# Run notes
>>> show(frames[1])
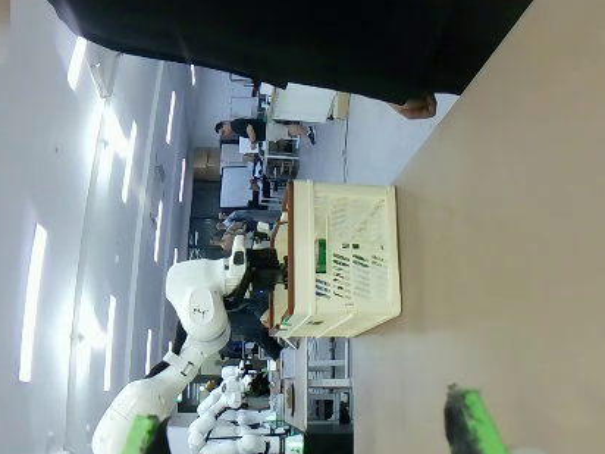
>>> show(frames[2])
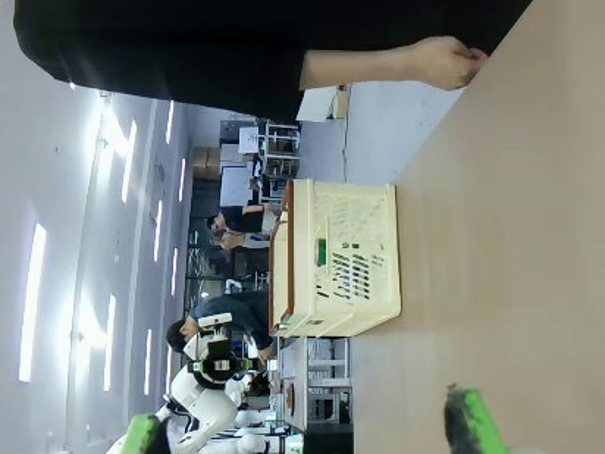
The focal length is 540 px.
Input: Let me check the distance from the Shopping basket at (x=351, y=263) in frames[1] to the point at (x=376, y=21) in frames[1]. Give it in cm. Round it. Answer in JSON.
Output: {"answer_cm": 39}
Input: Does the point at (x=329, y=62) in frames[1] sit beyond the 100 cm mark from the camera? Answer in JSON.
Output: {"answer": false}
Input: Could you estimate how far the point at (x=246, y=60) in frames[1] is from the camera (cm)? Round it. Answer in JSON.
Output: {"answer_cm": 68}
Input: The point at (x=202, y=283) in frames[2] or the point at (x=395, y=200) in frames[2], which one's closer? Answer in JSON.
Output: {"answer": "point at (x=395, y=200) in frames[2]"}
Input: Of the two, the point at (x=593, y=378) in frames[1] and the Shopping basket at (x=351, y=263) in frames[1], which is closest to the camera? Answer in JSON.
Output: {"answer": "point at (x=593, y=378) in frames[1]"}
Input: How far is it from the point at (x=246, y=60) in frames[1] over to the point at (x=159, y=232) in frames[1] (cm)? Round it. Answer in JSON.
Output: {"answer_cm": 416}
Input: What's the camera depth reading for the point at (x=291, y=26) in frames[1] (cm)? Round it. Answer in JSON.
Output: {"answer_cm": 62}
